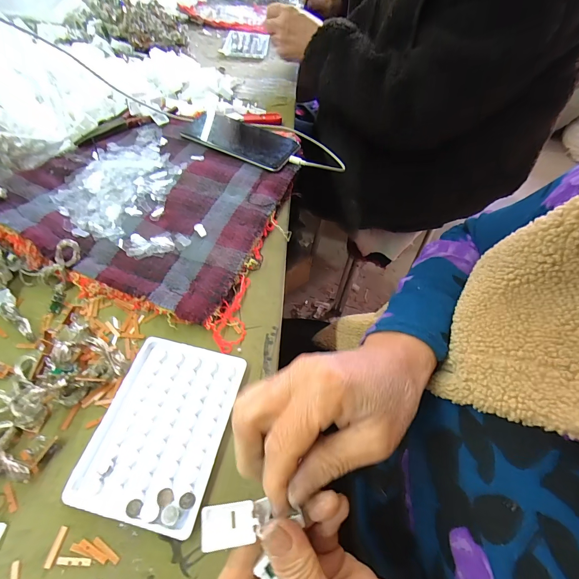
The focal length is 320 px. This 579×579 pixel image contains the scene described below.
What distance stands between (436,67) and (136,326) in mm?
529

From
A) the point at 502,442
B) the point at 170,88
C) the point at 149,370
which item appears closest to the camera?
the point at 502,442

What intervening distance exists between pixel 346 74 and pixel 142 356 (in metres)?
0.526

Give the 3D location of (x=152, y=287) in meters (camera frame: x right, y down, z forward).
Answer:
(-0.134, -0.002, 0.316)

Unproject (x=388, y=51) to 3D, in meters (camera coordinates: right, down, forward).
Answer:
(0.162, -0.388, 0.528)

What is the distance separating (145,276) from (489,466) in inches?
12.65

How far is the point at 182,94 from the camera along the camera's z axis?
566 millimetres

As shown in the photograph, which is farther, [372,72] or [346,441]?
[372,72]

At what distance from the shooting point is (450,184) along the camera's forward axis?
26.68 inches

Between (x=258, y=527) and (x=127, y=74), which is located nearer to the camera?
(x=258, y=527)

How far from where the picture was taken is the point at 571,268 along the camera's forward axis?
0.605ft

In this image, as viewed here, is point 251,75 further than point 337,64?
Yes

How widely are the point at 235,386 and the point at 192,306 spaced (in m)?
0.086

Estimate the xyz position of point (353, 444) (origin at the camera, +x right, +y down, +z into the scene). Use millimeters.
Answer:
(35, 85, 178)

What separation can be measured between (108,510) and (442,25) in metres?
0.676

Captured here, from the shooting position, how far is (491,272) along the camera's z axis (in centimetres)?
22.9

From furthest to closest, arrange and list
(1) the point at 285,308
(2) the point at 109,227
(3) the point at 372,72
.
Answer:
1. (1) the point at 285,308
2. (3) the point at 372,72
3. (2) the point at 109,227

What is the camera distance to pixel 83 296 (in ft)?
1.053

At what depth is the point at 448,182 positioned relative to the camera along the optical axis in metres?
0.673

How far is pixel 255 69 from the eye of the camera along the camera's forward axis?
67.6 cm

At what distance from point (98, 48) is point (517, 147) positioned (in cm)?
81.8

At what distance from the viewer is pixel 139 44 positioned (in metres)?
0.644

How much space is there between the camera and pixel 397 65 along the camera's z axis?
505 mm
